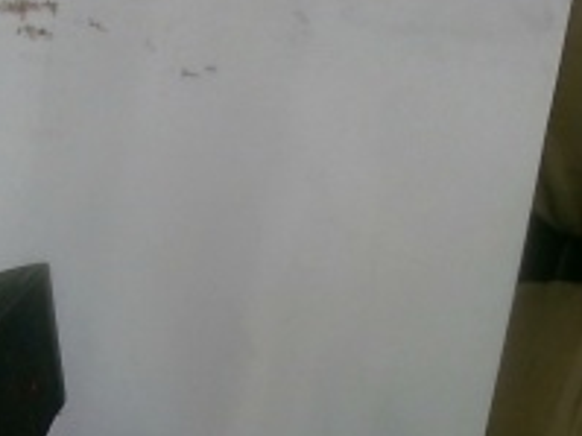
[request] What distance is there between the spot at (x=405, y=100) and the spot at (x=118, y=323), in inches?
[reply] About 6.3 inches.
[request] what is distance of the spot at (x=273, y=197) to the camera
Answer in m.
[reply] About 0.282 metres.
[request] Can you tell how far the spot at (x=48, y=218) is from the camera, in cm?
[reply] About 27.5 centimetres.
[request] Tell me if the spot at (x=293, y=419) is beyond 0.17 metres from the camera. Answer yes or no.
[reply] Yes.
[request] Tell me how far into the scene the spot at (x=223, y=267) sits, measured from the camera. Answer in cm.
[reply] About 28.1 centimetres.
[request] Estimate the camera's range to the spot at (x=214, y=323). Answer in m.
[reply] About 0.281 metres.
